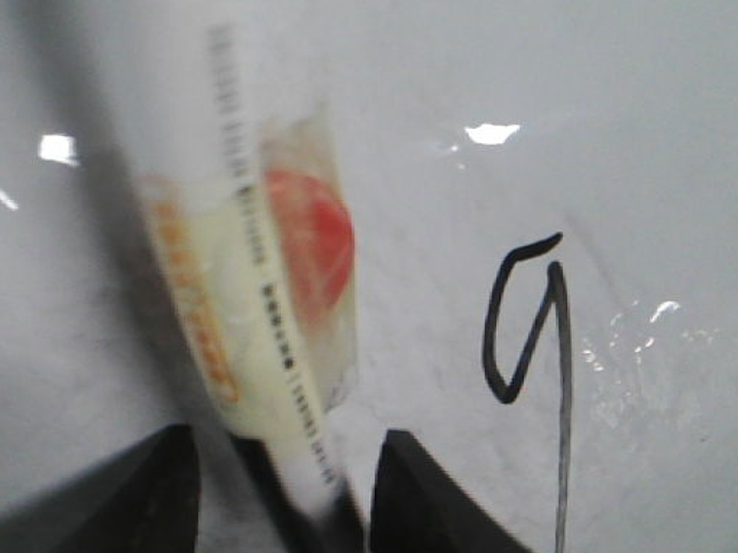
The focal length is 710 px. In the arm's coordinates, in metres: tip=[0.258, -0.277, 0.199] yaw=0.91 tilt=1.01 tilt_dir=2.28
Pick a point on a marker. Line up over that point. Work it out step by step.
Marker: pixel (248, 303)
Spot straight below the gripper: (232, 526)
Gap right in the image ≈ -0.012 m (measured in the arm's xy plane; from this camera angle, the point appears right of the landing spot)
Gap up in the image ≈ 0.022 m
Image right, in the arm's axes = (cos(yaw), sin(yaw)) = (cos(0.91), sin(0.91)) = (0.614, 0.790)
Image up, in the arm's axes = (-sin(yaw), cos(yaw)) = (-0.790, 0.614)
Move = gap right · image right + gap up · image up = -0.012 · (0.614, 0.790) + 0.022 · (-0.790, 0.614) = (-0.025, 0.004) m
Goal = tip + move = (0.258, -0.277) + (-0.025, 0.004) = (0.233, -0.273) m
Length of the move = √((-0.025)² + 0.004²) = 0.025 m
Lined up to begin with (within 0.02 m)? 0.025 ≥ 0.02, so no
